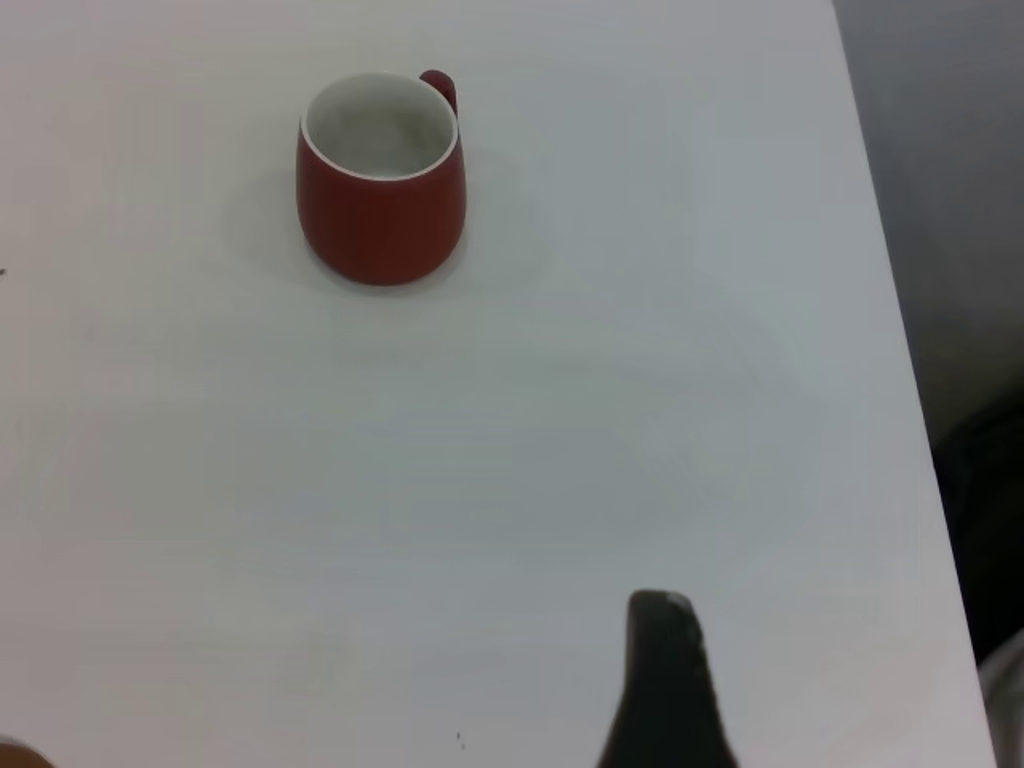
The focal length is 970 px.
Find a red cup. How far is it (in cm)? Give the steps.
Position in the image: (381, 186)
Opposite edges: (375, 73), (385, 286)
Size in the image = √((385 - 375)² + (286 - 73)²) = 213 px
Physical size ≈ 11.6 cm
Depth = focal length · physical size / size in the image = 970 · 11.6 / 213 = 52.8 cm
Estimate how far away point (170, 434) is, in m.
0.502
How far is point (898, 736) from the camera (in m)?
0.453
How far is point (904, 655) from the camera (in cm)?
47.2
